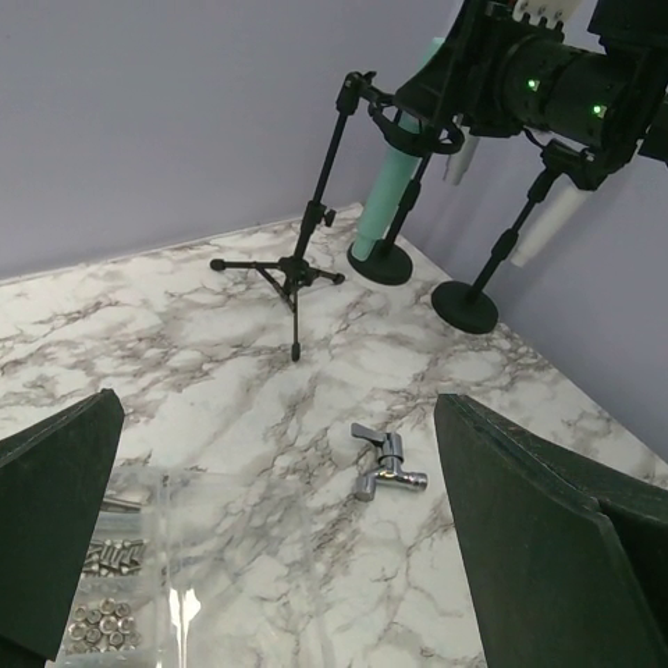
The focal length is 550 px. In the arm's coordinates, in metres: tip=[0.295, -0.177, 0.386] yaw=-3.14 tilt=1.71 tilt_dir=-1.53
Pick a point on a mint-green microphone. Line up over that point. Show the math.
Mint-green microphone: at (398, 167)
Where the gripper would land: below the picture
Gap right in the picture ~ 0.127 m
Gap up in the picture ~ 0.416 m
Picture right, in the arm's axes = (cos(yaw), sin(yaw)) = (cos(-3.14), sin(-3.14)) = (-1.000, -0.002)
Picture up, in the arm's axes = (-sin(yaw), cos(yaw)) = (0.002, -1.000)
Move = gap right * picture right + gap up * picture up = 0.127 * (-1.000, -0.002) + 0.416 * (0.002, -1.000) = (-0.126, -0.416) m
Target = tip + move = (0.295, -0.177) + (-0.126, -0.416) = (0.169, -0.593) m
Distance to move = sqrt((-0.126)**2 + (-0.416)**2) = 0.435 m
Already lined up (within 0.02 m)? 0.435 >= 0.02, so no
